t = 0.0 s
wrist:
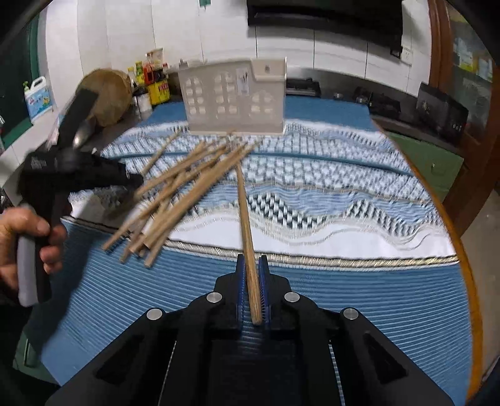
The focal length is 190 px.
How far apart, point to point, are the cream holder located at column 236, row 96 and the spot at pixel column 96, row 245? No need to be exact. Roughly 0.30 m in a straight line.
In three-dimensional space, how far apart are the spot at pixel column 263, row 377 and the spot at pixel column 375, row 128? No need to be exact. I'd say 0.51 m.
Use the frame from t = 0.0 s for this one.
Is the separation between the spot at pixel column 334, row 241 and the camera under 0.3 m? yes
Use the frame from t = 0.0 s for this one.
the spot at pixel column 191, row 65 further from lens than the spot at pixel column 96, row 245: yes
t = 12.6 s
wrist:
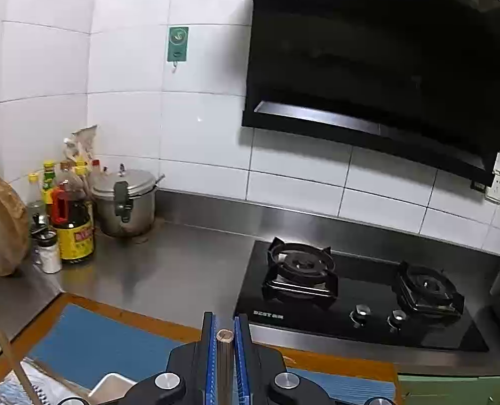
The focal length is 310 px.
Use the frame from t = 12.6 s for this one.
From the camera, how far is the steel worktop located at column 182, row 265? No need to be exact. 0.84 m, roughly.
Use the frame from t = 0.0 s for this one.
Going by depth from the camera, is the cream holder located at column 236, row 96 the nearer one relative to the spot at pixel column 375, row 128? yes
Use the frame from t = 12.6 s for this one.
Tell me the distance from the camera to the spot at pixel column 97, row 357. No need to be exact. Approximately 0.45 m.
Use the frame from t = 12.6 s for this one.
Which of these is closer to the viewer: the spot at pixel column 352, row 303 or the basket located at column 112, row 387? The basket located at column 112, row 387 is in front.
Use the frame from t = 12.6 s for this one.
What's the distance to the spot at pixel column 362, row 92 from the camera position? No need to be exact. It's about 0.84 m away.
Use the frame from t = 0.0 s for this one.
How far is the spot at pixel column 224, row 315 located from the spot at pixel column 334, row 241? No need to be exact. About 0.13 m, straight-line.
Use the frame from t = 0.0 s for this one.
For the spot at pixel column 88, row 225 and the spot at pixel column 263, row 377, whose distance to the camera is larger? Probably the spot at pixel column 88, row 225.
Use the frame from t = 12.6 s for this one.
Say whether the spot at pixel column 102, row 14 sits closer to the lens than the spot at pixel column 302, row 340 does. no
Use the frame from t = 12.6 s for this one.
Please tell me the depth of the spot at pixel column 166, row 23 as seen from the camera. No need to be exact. The spot at pixel column 166, row 23 sits about 0.91 m away.
